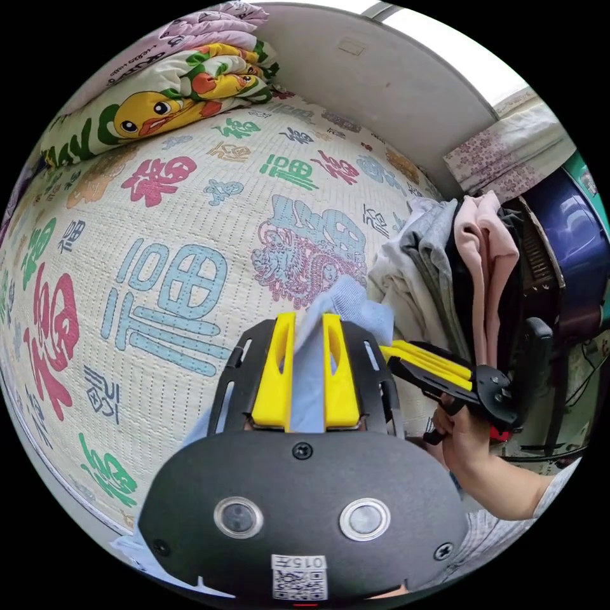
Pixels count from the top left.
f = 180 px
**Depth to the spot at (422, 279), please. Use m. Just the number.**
0.230

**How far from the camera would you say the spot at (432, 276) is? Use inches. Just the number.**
8.5

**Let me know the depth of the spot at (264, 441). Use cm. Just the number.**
4.8

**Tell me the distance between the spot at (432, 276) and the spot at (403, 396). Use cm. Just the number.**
21.1

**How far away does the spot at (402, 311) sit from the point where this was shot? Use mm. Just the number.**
266

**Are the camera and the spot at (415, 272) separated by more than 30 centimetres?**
no

